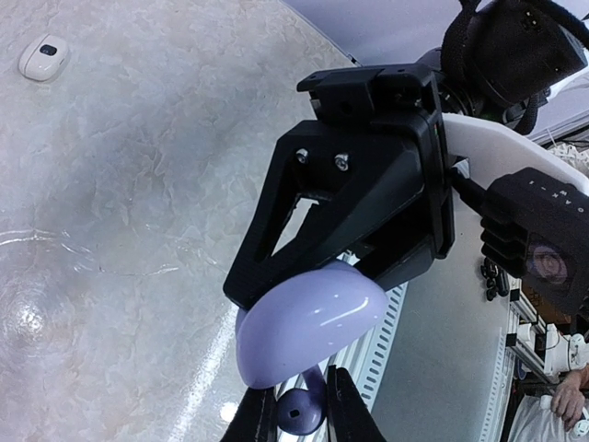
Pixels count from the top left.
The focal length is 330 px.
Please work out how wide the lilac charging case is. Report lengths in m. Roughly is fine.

approx. 0.02 metres

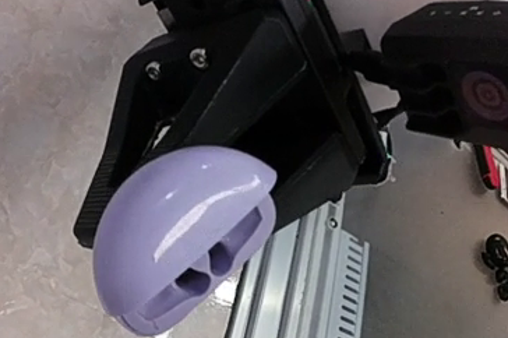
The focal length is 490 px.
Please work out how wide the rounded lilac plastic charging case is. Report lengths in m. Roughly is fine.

approx. 0.04 metres

